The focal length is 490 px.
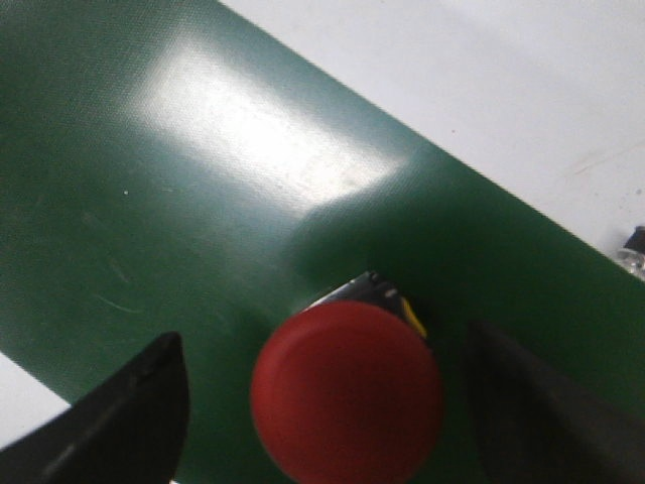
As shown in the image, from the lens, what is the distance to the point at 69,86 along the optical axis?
179 mm

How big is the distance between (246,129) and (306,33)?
90mm

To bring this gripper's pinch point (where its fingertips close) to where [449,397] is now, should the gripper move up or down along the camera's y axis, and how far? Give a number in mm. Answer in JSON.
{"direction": "down", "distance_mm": 25}

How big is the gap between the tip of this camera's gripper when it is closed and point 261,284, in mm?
63

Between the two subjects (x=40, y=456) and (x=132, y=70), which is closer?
(x=40, y=456)

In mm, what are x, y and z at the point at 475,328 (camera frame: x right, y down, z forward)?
(35, 22, 112)

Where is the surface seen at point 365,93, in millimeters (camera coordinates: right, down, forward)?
(22, -66, 239)

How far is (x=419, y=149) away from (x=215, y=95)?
0.243ft

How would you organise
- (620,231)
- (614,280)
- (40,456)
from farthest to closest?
(620,231) > (614,280) > (40,456)

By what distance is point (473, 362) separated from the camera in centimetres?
11.2

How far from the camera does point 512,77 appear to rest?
23.7cm

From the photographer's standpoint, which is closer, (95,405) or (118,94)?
(95,405)

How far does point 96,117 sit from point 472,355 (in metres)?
0.15

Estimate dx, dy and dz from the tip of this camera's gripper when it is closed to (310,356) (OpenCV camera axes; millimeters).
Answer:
(-5, -5, -12)

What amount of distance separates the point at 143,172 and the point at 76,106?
0.03 m

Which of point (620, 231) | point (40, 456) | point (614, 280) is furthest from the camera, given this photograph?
point (620, 231)

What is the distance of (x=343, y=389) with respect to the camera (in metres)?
0.10

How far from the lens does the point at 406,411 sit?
0.332ft

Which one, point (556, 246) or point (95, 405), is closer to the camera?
point (95, 405)

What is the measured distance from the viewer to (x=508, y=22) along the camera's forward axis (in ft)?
0.78

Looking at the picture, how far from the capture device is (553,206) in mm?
232

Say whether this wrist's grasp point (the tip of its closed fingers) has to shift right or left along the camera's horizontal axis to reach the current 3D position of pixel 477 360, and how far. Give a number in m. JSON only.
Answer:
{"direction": "right", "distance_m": 0.032}

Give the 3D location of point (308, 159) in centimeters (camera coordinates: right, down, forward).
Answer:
(-0.4, -2.5, 17.2)

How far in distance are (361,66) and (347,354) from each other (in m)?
0.17

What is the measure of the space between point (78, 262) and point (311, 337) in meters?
0.11

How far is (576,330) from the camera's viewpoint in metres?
0.17

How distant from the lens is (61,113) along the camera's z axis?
0.18 meters
